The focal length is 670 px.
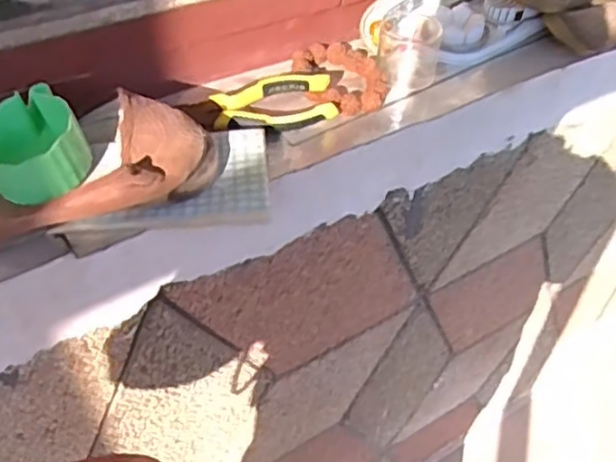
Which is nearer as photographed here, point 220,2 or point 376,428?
point 220,2

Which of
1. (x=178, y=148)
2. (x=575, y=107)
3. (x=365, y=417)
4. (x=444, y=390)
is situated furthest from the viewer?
(x=444, y=390)

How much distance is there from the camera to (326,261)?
2.236 ft

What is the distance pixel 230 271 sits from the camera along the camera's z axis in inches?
24.01

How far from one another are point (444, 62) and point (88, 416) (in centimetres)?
48.5

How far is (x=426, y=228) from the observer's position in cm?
75.5

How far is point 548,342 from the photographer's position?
131.7 cm

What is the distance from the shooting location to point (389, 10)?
680 mm

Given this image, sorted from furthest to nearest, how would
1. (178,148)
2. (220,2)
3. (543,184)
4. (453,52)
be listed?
(543,184)
(453,52)
(220,2)
(178,148)

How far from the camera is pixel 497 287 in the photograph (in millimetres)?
998

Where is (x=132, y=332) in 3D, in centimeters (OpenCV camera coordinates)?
(-15.3, 8.8, 58.9)

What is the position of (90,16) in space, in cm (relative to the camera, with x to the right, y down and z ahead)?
(-17.4, -17.2, 54.1)

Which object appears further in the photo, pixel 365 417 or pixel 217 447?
pixel 365 417

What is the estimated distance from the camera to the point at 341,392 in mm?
928

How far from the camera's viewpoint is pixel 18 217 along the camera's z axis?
47.1 centimetres

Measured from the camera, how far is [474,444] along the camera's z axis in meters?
1.407

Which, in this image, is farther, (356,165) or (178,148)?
(356,165)

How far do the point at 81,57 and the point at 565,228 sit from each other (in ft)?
2.412

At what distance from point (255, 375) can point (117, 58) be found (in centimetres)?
37.5

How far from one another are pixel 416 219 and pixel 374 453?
0.605 metres

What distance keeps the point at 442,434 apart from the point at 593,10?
940 millimetres

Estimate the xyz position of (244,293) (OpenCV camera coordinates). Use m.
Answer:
(-0.061, 0.061, 0.646)

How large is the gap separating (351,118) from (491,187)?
240 millimetres
